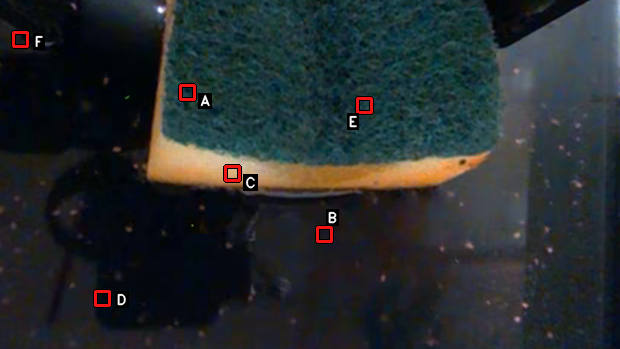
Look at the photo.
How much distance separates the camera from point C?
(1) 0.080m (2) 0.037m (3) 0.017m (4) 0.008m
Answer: 1
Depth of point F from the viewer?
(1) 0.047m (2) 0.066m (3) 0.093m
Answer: 3
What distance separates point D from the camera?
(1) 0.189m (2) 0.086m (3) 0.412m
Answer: 2
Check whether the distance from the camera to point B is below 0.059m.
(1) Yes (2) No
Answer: 2
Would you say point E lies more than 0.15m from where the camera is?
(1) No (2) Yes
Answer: 1
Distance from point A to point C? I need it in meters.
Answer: 0.015m
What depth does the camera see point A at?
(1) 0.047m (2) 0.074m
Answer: 2
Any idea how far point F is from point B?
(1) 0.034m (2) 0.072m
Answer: 2
